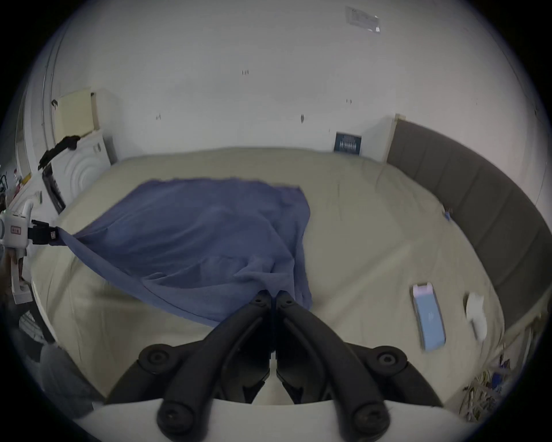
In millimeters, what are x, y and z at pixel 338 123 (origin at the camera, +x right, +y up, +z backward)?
(374, 590, -823)

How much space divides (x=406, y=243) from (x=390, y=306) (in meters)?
0.183

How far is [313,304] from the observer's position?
0.755 feet

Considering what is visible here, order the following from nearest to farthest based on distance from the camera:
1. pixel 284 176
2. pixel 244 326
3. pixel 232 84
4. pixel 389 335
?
pixel 244 326, pixel 389 335, pixel 284 176, pixel 232 84

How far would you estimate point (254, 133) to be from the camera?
0.893m

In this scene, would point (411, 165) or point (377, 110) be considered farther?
point (377, 110)

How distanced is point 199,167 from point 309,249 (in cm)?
57.0

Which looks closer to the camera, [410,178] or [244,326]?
[244,326]

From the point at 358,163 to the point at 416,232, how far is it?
498mm

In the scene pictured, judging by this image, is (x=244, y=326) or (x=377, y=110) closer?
(x=244, y=326)

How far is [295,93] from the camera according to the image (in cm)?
73.2

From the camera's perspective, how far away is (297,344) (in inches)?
2.42

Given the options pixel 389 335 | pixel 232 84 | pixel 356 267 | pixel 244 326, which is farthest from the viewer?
pixel 232 84

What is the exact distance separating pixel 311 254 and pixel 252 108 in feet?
2.926

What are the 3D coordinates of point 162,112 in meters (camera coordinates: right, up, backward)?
(-0.764, 0.733, -0.764)

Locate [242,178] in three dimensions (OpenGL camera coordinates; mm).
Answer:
(-115, 147, -540)

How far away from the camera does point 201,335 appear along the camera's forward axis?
177mm

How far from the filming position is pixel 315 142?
91.4 cm

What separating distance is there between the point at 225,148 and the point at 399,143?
1.013 metres

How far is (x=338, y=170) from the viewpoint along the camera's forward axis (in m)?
0.628

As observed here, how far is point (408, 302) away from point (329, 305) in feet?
0.547

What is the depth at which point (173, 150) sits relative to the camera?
0.940 m

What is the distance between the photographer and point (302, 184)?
1.693 ft
